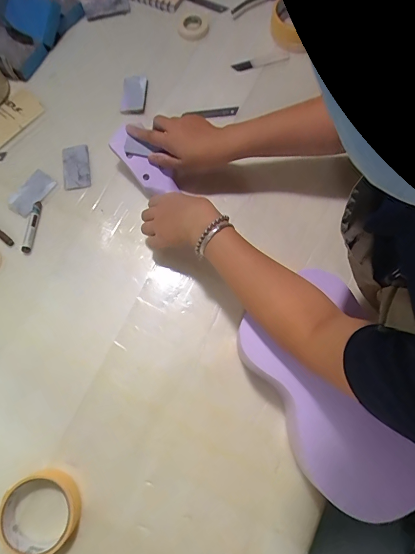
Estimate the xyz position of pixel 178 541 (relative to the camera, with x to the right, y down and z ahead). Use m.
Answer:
(-0.035, 0.318, 0.424)

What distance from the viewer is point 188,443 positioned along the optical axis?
0.45 metres

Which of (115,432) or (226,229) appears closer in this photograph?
(226,229)

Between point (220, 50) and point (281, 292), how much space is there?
473 millimetres

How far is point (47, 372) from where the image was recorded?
1.541 feet

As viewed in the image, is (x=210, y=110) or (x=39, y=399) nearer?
(x=39, y=399)

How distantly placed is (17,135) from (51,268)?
23.5 cm

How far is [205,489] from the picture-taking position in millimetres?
439

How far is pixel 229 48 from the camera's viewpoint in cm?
61.0

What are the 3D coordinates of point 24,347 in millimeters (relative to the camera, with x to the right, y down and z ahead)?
(-254, 98, 491)

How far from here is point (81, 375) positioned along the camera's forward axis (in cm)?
47.2

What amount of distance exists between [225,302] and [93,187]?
0.28 meters

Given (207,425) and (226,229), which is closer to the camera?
(226,229)

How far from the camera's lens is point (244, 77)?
600mm

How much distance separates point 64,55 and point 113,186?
0.803 ft

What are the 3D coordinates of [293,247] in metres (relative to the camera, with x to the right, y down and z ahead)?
(0.129, -0.044, 0.530)

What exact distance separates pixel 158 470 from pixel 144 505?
1.66 inches

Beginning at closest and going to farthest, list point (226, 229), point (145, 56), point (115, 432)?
point (226, 229) → point (115, 432) → point (145, 56)

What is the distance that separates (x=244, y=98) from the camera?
1.928ft

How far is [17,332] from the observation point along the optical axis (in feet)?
1.64

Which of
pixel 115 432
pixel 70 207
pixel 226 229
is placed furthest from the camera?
pixel 70 207

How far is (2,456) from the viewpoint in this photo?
0.45m

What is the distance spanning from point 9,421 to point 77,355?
120mm
